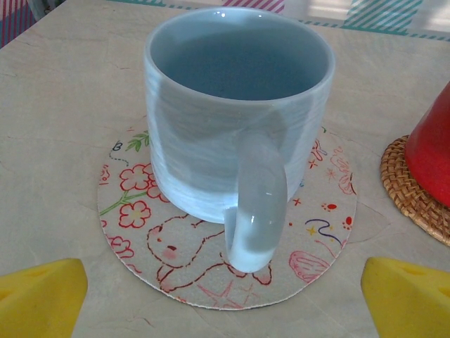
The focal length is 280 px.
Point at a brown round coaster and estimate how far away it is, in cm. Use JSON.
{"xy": [415, 202], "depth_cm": 18.1}
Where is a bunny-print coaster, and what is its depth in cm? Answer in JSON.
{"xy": [174, 250], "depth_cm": 15.5}
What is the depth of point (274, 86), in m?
0.169
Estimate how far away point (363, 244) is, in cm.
16.5
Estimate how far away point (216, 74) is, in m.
0.170
